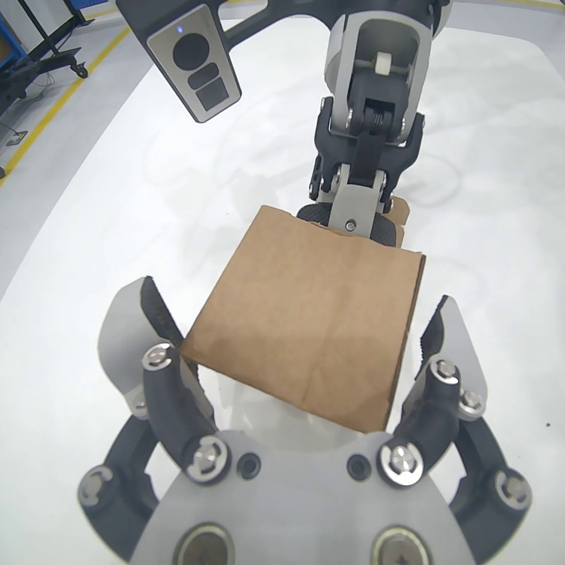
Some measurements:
> is the cardboard sheet at pixel 305,316 thinner than 3.6 cm across
no
> From this vantage point, how far off is the cardboard sheet at pixel 305,316? No need to be exact.
10 cm
